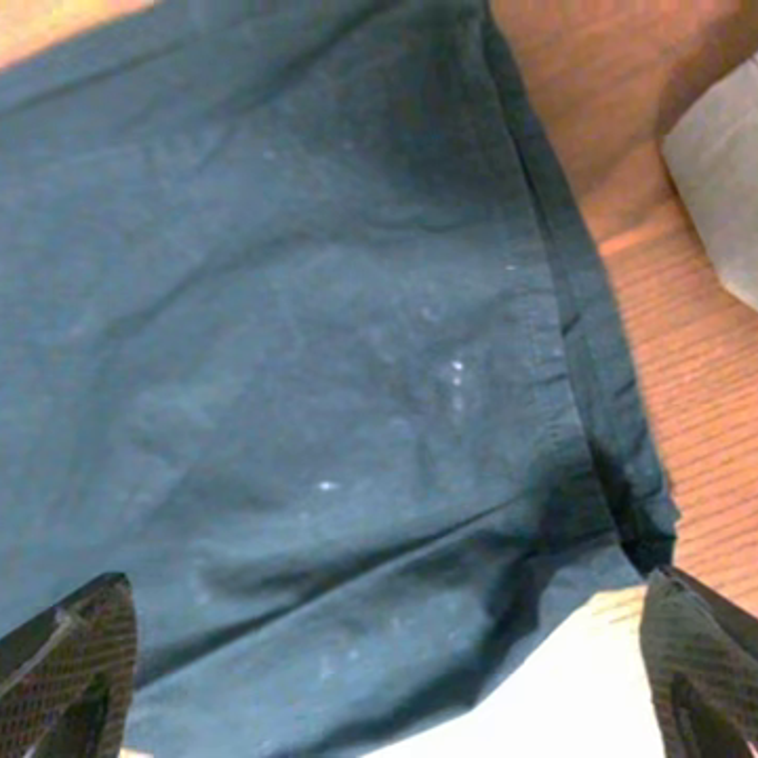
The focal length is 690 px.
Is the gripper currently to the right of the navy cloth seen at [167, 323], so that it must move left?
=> Yes
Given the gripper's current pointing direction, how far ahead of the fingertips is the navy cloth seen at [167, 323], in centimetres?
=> 19.3 centimetres
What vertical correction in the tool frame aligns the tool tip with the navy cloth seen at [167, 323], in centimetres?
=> Down by 2.6 centimetres
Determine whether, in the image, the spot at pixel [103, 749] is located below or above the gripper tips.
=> Below
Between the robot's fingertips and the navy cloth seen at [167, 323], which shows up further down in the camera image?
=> The robot's fingertips
